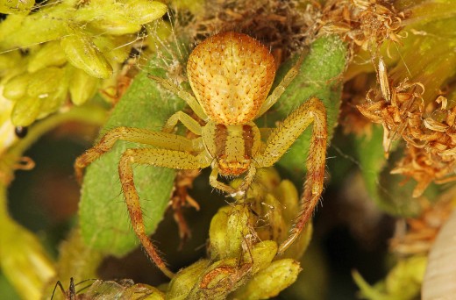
the spider at column 224, row 130 observed depth ... 5.3 centimetres.
the green leaf at column 147, row 179 observed depth ... 5.1 centimetres.
pixel column 117, row 148 observed depth ... 5.1 centimetres.
pixel column 418, row 225 observed depth ... 5.8 centimetres.
pixel column 410, row 63 observed depth ... 4.9 centimetres.
pixel column 401, row 17 observed depth ... 4.9 centimetres.
